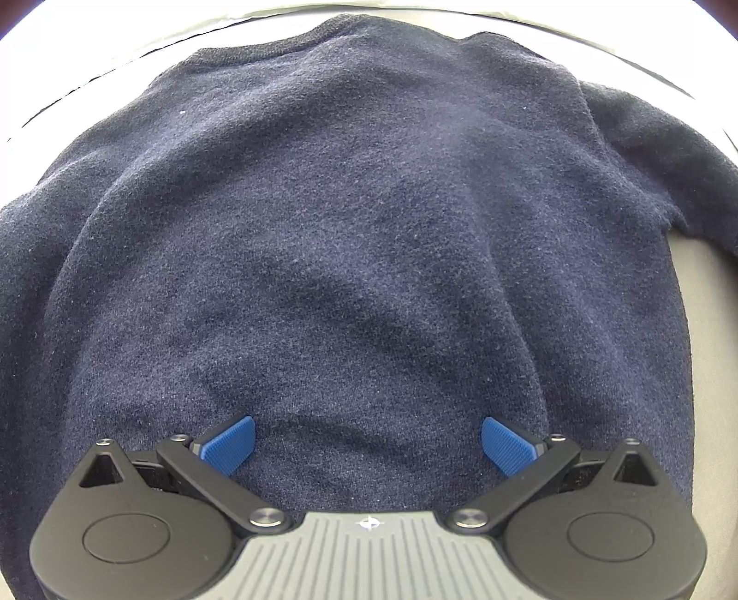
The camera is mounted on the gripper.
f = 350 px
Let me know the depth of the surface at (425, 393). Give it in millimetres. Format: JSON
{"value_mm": 149}
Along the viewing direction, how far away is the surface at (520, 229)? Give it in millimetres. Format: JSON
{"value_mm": 167}
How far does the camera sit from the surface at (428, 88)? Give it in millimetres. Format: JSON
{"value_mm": 200}
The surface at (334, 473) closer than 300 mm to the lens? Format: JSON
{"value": true}
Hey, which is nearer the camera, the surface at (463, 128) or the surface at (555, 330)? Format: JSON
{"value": "surface at (555, 330)"}
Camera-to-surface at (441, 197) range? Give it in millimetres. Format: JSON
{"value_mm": 165}
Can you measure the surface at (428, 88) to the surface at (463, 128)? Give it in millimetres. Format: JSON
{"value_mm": 51}
